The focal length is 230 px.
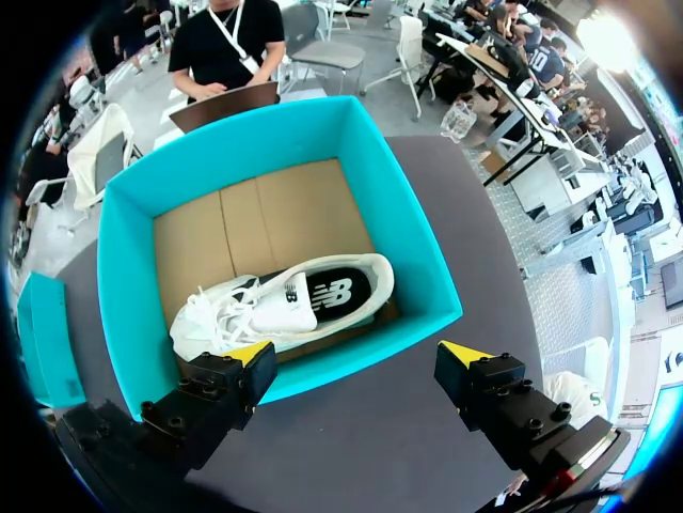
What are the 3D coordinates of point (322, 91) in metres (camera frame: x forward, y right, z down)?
(1.440, -0.282, -1.409)

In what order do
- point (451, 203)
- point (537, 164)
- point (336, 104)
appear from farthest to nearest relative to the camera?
point (537, 164)
point (451, 203)
point (336, 104)

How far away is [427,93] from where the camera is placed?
1728 mm

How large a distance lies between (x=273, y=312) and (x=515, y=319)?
1.507 feet

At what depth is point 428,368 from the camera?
1.038ft

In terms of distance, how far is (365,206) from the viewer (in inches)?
12.84

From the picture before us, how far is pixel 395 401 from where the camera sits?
11.57 inches

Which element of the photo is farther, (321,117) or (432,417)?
(432,417)

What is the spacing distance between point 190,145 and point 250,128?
82 mm

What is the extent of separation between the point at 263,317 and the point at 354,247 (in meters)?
0.176

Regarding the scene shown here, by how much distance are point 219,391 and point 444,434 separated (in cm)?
40.6

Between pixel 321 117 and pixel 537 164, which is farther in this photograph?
pixel 537 164

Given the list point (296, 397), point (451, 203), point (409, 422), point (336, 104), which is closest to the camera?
point (336, 104)

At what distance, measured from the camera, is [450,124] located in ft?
5.050

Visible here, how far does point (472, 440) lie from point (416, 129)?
1.894 meters

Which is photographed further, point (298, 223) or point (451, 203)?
point (451, 203)

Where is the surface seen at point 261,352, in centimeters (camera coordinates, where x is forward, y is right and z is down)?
(9.3, -4.5, 4.2)

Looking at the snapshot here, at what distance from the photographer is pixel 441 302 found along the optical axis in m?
0.219

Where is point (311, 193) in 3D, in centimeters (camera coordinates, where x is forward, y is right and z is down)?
(33.8, -7.2, -10.9)

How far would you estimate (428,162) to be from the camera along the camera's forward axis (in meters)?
0.422

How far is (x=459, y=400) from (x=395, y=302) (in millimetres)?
244

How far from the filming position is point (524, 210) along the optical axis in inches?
63.03

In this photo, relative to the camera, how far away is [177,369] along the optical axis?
224 mm
